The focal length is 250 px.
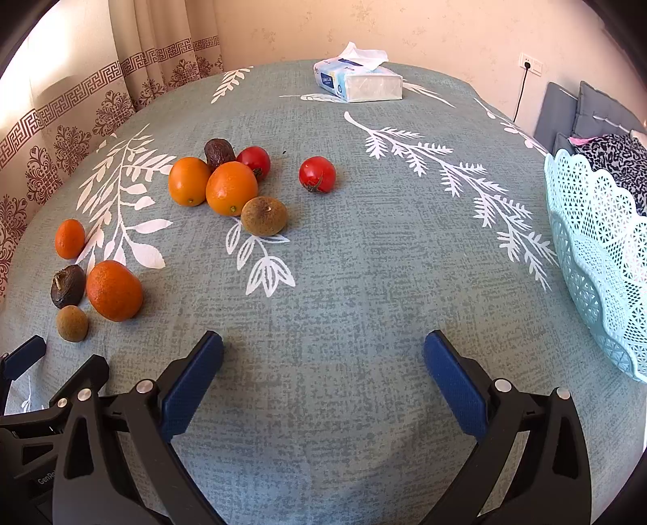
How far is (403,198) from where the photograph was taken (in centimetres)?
16.6

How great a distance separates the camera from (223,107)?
30.1cm

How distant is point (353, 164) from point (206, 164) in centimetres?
11.8

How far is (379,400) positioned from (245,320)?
0.243 ft

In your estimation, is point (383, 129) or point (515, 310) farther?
point (383, 129)

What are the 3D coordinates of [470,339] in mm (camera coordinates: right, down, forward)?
(76, 37, 105)

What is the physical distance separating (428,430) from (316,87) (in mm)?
443

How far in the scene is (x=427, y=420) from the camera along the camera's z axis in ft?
0.273

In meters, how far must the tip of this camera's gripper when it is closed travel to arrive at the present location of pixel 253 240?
0.070

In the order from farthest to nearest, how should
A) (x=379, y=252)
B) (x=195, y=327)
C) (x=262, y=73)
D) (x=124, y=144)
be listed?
1. (x=262, y=73)
2. (x=124, y=144)
3. (x=379, y=252)
4. (x=195, y=327)

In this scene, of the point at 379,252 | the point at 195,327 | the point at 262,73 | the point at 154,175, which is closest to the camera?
the point at 195,327

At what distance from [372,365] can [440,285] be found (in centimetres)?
5.8

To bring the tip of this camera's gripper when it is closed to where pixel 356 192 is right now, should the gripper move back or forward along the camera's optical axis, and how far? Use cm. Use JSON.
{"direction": "forward", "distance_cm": 4.1}

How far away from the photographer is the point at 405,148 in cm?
20.6

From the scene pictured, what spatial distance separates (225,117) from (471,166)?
0.997 ft

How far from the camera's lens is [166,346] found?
0.356 ft

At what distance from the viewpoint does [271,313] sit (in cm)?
12.1

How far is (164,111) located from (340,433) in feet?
1.812

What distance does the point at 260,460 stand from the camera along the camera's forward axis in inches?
3.03

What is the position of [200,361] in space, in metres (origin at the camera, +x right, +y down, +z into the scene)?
(-0.047, 0.038, 0.084)

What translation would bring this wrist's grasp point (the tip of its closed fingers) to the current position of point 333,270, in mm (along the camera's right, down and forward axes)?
(6, -34, 5)

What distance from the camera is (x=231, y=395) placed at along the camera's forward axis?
9.5 centimetres

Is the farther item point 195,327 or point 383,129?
point 383,129

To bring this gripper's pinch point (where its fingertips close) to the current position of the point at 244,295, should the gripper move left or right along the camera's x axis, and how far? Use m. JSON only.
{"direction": "left", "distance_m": 0.042}

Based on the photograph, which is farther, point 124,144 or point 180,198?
point 124,144

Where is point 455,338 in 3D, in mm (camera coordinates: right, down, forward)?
(67, 36, 107)

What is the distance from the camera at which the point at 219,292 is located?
0.129 metres
